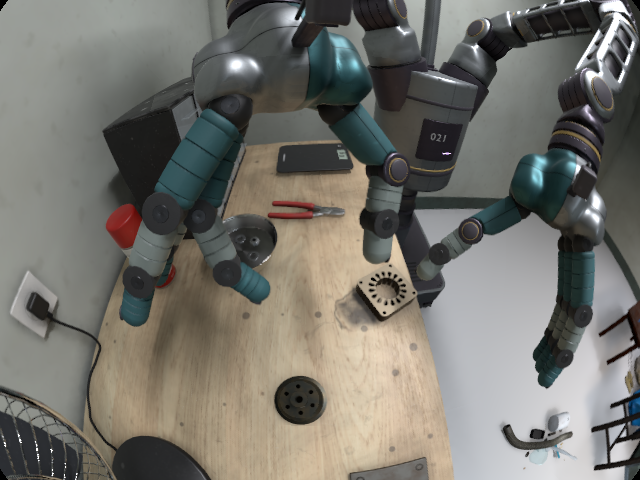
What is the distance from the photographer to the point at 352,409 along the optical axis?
27.5 centimetres

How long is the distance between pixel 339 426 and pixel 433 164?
2.474 feet

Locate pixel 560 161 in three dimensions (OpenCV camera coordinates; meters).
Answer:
(0.272, -0.089, 0.158)

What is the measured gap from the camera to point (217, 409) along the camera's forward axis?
26.6cm

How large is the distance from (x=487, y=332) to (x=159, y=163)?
1.732 meters

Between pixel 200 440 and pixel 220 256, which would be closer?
pixel 220 256

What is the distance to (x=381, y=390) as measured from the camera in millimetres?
291

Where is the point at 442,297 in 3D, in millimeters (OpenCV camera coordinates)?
(785, 369, 1352)

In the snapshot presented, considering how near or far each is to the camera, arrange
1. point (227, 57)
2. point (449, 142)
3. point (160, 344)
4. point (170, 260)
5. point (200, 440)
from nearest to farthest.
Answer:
point (227, 57) → point (170, 260) → point (200, 440) → point (160, 344) → point (449, 142)

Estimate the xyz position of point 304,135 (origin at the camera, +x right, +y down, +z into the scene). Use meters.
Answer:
(-0.096, -0.647, 1.371)

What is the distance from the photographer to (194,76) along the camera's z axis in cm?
13.1

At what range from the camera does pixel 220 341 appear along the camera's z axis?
1.119 ft

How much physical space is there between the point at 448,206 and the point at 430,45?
1.609m

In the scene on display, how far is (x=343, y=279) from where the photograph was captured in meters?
0.423

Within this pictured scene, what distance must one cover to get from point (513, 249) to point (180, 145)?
7.598 feet

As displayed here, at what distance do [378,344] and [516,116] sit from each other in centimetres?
199.7

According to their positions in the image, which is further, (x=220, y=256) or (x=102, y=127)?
(x=102, y=127)

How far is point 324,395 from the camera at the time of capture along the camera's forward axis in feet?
0.945

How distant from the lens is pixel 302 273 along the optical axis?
43.2 cm

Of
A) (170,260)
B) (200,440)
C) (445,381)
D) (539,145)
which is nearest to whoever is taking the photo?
(170,260)

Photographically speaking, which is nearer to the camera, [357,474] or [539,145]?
[357,474]

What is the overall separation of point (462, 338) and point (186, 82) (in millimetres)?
1700

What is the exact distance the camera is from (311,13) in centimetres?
7.2
